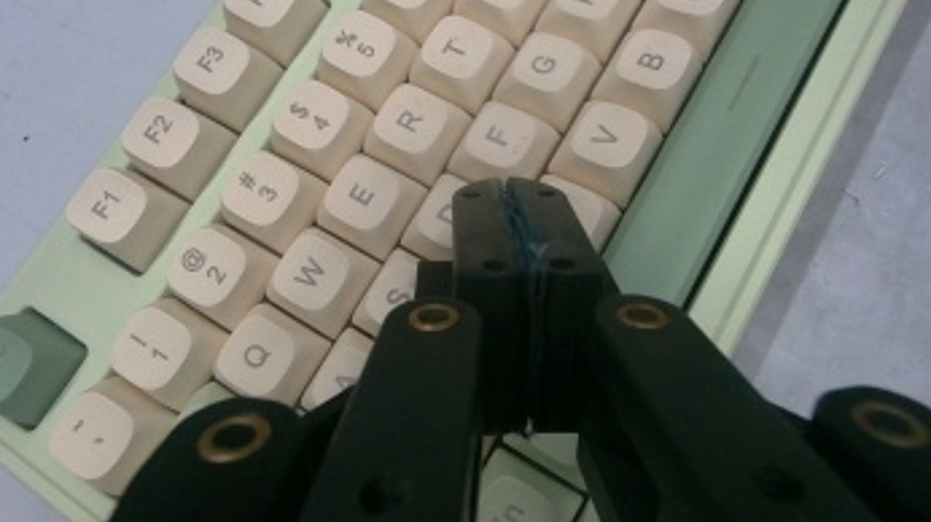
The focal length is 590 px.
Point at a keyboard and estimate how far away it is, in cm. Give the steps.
Pixel: (633, 71)
Endpoints: (9, 286), (886, 36)
Size in pixels = √((886 - 9)² + (286 - 36)²) = 912 px
True size ≈ 19.7 cm
Depth = focal length × true size / size in pixels = 590 × 19.7 / 912 = 12.7 cm
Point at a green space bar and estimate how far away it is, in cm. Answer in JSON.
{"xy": [676, 216], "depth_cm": 10.9}
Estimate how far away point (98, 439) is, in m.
0.110
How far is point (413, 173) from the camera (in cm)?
12.2
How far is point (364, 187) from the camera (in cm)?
11.9
